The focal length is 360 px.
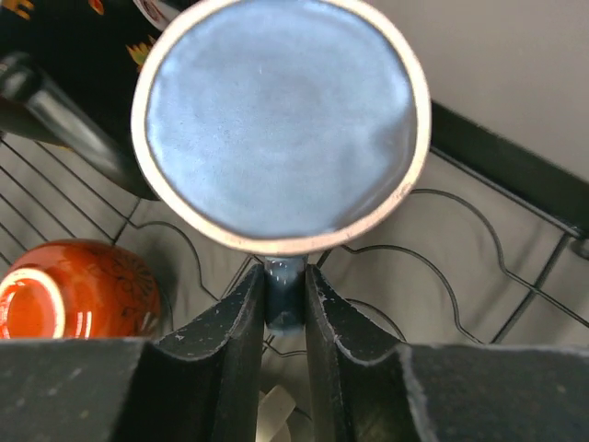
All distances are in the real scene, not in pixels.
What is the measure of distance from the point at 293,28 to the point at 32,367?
119mm

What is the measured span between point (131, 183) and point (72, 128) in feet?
0.104

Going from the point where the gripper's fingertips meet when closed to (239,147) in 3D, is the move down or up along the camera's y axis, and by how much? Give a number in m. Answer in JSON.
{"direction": "up", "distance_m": 0.044}

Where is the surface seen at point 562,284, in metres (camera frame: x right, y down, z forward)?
(0.126, 0.028, 0.168)

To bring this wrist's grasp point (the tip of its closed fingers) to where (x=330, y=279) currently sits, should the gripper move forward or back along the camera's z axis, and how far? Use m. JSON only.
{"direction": "forward", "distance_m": 0.048}

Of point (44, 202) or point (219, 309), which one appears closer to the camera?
point (219, 309)

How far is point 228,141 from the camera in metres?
0.114

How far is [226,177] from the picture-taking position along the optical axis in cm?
11.2

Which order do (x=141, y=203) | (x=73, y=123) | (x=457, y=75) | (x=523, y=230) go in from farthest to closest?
(x=141, y=203), (x=457, y=75), (x=523, y=230), (x=73, y=123)

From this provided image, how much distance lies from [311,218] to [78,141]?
0.109 meters

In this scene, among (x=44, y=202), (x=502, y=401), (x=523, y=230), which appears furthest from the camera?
(x=44, y=202)

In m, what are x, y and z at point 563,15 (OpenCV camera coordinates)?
(0.141, -0.109, 0.187)

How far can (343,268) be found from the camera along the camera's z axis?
0.642ft

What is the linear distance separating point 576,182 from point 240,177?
12.0cm

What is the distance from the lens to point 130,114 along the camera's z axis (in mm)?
187

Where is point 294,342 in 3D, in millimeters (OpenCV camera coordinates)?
(0, 65, 200)

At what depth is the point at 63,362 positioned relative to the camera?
3.2 centimetres

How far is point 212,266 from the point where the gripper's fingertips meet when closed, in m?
0.084

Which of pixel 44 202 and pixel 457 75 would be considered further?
pixel 44 202

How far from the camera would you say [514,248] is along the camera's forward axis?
173 millimetres

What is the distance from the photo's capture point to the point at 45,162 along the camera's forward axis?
0.277 meters

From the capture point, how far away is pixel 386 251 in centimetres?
19.0

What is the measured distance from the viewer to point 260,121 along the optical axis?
0.378 ft

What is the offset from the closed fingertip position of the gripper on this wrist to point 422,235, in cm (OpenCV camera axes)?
(7.0, -1.4, 3.7)

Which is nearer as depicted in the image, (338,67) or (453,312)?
(338,67)

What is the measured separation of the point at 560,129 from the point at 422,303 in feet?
0.374

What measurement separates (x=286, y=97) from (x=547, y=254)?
5.71 inches
